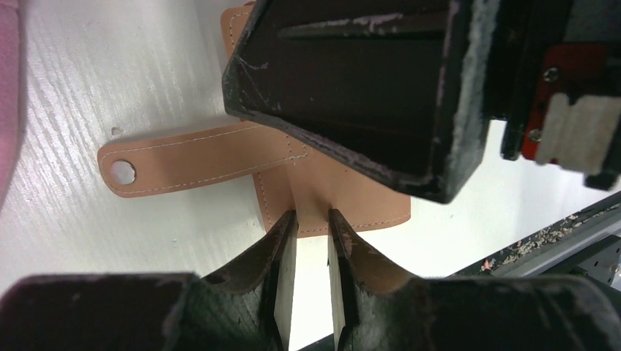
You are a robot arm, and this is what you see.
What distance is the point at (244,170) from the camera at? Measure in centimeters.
13.0cm.

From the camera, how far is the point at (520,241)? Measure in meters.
0.269m.

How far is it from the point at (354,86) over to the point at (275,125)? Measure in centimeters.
2.8cm.

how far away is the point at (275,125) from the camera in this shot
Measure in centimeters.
8.6cm.

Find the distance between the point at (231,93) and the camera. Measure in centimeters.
9.7cm.

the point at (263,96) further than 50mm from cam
Yes.

